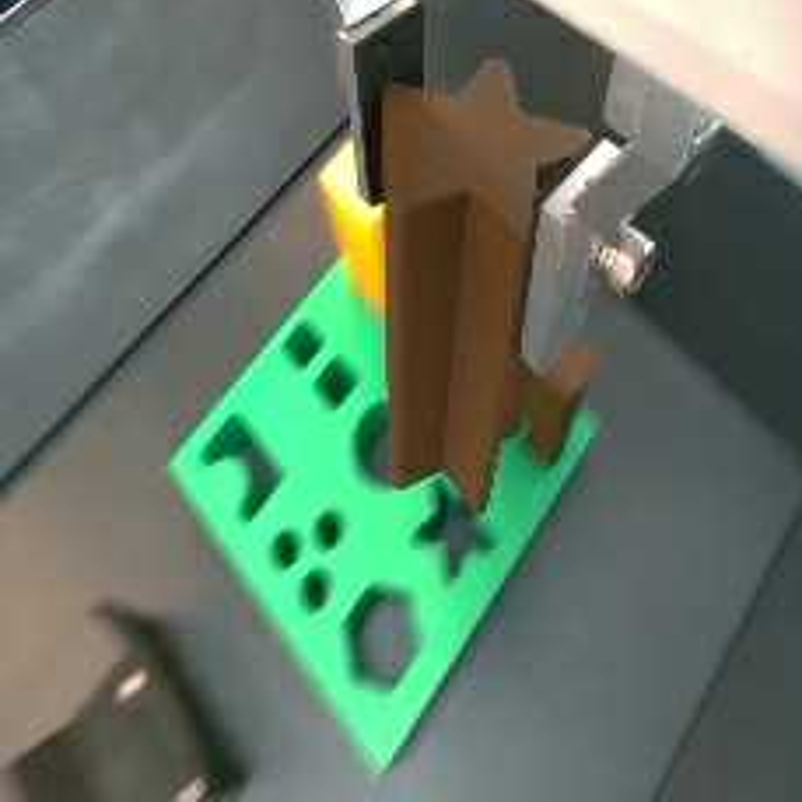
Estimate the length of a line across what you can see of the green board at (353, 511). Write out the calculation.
Physical size ≈ 23.7 cm
Opposite edges: (206, 420), (492, 597)
Size in pixels = √((492 - 206)² + (597 - 420)²) = 336 px
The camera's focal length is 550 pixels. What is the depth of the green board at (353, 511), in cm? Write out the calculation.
Distance = focal length × physical size / size in pixels = 550 × 23.7 / 336 = 38.8 cm
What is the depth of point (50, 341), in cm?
46.8
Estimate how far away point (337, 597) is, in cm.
37.3
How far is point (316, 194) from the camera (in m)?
0.55
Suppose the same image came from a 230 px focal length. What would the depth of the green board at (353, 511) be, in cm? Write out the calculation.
Distance = focal length × physical size / size in pixels = 230 × 23.7 / 336 = 16.2 cm
